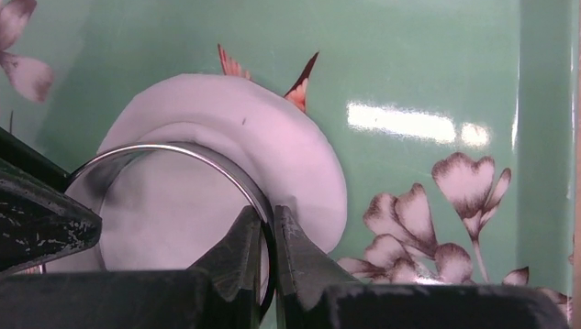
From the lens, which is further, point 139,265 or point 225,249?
point 139,265

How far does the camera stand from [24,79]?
0.161 meters

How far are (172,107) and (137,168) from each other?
3.0 cm

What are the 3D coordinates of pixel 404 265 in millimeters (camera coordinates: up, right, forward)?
(-40, 45, 163)

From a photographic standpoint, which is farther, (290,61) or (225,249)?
(290,61)

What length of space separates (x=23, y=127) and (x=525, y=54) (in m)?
0.205

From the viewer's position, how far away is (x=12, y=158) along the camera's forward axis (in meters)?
0.122

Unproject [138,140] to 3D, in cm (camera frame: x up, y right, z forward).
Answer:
(1.0, -6.2, 15.9)

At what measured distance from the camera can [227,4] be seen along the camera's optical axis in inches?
6.04

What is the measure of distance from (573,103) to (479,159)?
4.1 centimetres

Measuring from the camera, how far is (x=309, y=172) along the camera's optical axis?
0.153m

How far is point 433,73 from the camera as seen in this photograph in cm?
15.3

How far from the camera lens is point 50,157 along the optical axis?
165mm

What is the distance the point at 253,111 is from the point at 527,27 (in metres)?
0.107

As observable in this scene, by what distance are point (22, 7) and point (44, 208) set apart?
9.5cm

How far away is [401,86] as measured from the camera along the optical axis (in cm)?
15.4

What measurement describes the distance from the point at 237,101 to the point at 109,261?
0.291 feet

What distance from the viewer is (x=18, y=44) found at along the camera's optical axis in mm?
159

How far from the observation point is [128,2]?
0.508ft

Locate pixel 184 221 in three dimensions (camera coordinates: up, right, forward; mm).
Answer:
(-23, -43, 161)
